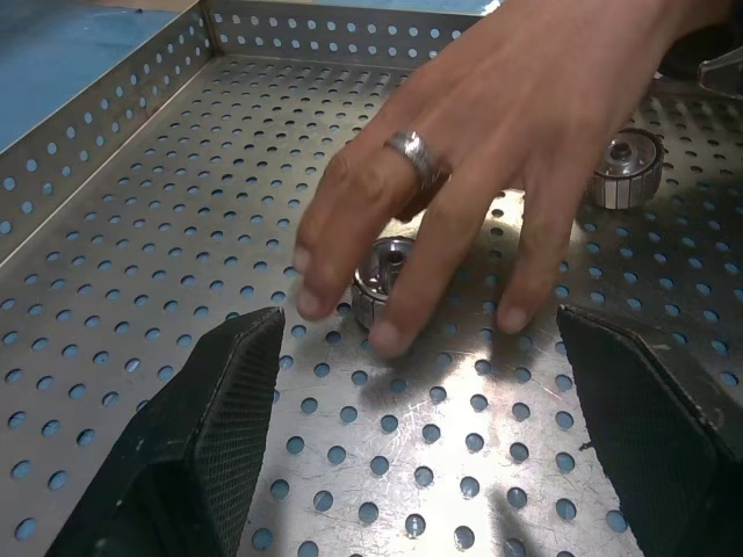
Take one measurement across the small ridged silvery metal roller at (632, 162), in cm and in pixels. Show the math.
True span ≈ 4.0 cm
Opposite edges: (615, 208), (645, 130)
Span in the image = sqrt((645 - 615)^2 + (208 - 130)^2) = 84 px
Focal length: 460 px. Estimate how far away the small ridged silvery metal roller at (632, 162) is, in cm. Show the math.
Depth = focal length * true span / span in the image = 460 * 4.0 / 84 = 21.9 cm
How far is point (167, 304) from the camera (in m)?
0.205
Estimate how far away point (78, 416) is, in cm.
17.0
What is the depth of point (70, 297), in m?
0.209
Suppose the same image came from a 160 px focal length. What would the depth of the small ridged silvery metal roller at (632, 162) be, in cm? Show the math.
Depth = focal length * true span / span in the image = 160 * 4.0 / 84 = 7.6 cm
